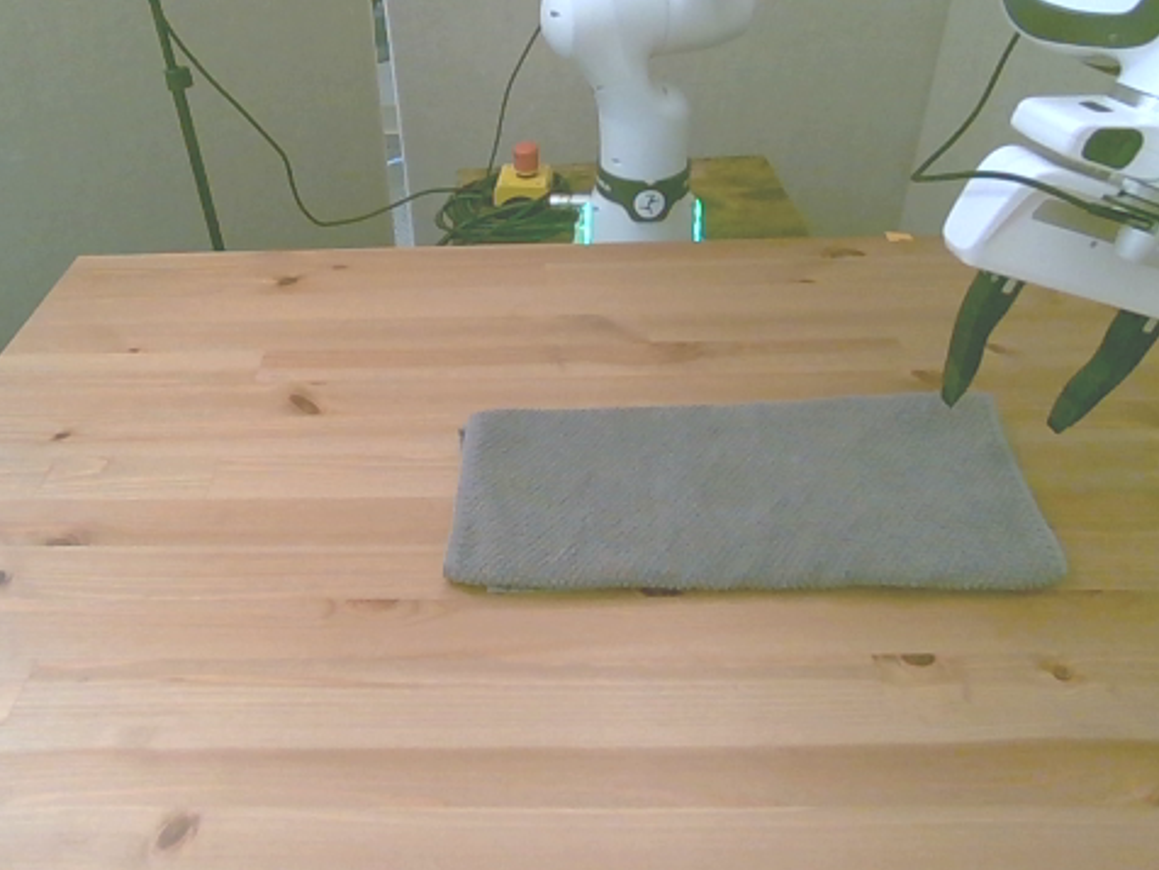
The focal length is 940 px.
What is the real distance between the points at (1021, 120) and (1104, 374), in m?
0.187
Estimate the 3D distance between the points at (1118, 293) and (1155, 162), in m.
0.096
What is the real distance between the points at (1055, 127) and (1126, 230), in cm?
9.0
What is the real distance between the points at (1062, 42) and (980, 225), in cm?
12.5
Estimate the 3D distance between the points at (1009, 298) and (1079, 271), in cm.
4.2
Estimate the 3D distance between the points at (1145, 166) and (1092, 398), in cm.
17.6
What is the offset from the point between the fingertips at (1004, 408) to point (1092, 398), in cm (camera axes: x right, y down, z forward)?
5.2, -0.8, -1.5
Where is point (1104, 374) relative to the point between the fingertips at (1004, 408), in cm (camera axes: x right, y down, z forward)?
5.4, -2.5, -2.3
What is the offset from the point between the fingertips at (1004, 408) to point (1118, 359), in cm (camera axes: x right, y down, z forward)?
6.1, -3.5, -2.8
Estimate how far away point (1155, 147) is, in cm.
53.3
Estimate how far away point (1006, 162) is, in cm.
56.9
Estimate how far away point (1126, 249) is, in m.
0.581
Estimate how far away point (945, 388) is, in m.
0.644
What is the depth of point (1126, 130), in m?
0.532
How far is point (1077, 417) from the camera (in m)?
0.646
